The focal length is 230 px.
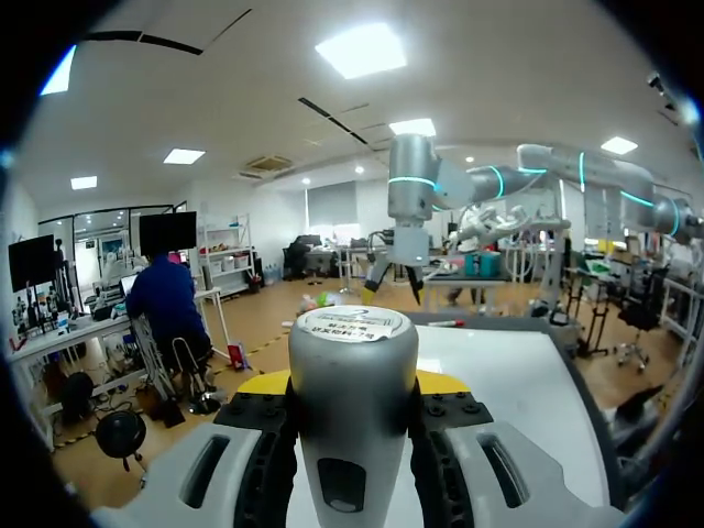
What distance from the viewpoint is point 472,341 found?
2.092 ft

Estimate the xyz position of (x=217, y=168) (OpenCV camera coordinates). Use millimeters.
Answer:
(-2661, -1964, 3509)

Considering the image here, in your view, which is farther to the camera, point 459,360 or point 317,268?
point 317,268

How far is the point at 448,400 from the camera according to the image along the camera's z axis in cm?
7.2

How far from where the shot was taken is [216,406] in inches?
49.40

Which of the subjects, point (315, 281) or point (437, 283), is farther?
point (315, 281)

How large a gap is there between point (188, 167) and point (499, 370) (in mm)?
4721

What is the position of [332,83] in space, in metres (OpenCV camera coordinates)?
(-0.247, -1.869, 1.725)

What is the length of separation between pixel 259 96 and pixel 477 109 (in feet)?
8.391

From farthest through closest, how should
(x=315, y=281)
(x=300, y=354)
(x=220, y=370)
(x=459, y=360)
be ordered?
1. (x=315, y=281)
2. (x=220, y=370)
3. (x=459, y=360)
4. (x=300, y=354)

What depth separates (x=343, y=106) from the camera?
2.213 metres

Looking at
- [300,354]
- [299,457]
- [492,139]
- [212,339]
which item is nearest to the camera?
[300,354]

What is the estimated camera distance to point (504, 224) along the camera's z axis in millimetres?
1415

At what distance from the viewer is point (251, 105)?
6.082 feet

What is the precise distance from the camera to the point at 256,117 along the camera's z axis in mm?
2142

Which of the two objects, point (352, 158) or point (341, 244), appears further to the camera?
point (341, 244)

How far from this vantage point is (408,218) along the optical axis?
0.444m

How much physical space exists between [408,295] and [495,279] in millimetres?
2556

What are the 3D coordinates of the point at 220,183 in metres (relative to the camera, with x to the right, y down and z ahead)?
(-2.978, -1.939, 4.153)

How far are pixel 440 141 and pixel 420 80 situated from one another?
6.033 feet

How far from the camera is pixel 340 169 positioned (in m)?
4.562

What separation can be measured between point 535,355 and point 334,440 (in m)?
0.672

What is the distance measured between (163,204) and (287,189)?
3.393m
